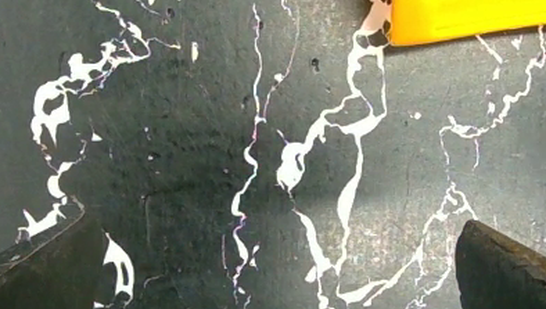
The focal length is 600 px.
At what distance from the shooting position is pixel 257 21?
0.253 metres

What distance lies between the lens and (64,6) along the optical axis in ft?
0.835

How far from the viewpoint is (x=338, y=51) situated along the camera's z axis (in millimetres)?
254

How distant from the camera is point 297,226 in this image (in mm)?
263

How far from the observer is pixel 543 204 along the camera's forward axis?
25.9cm

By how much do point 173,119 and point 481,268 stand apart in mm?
162

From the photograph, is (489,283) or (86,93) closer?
(489,283)

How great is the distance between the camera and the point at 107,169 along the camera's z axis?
262mm

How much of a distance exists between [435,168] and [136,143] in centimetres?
13.0

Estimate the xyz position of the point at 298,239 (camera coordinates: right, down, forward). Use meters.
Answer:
(0.011, 0.037, 0.263)

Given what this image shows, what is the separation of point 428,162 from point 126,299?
14.7 centimetres

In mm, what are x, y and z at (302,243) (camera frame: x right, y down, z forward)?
(13, 39, 264)

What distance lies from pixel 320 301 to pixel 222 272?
0.046 metres

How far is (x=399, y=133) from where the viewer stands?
0.843 feet

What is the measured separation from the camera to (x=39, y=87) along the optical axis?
25.9 centimetres

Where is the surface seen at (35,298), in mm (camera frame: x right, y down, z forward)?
(-44, 27, 111)

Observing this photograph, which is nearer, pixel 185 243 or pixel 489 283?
pixel 489 283

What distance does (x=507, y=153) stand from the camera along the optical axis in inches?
10.10

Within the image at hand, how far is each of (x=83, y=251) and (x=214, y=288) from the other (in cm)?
13.5

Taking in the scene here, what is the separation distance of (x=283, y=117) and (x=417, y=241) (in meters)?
0.080

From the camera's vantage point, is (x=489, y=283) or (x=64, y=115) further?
(x=64, y=115)
